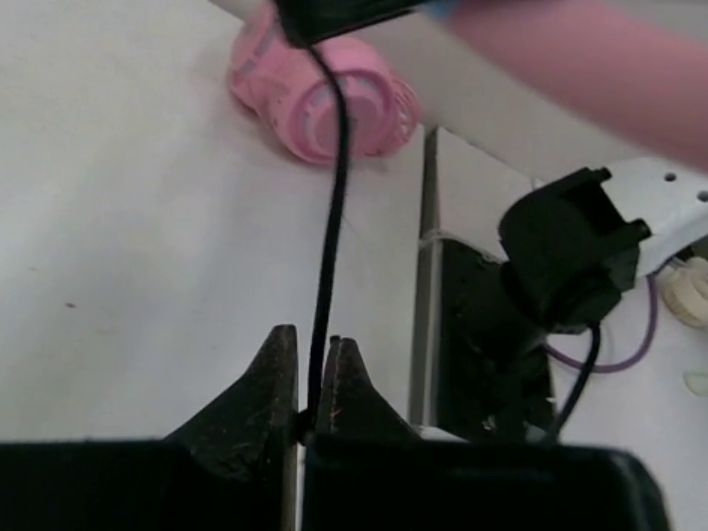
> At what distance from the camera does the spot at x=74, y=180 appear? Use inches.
Maybe 14.8 in.
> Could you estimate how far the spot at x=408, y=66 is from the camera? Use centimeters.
It's roughly 64.4 cm from the lens.
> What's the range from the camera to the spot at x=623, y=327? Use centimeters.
Depth: 61.0 cm.
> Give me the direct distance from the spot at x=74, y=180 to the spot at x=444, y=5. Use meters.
Roughly 0.294 m in a straight line.
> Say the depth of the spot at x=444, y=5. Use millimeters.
164 mm from the camera.
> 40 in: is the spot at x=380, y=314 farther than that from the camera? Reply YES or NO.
NO.
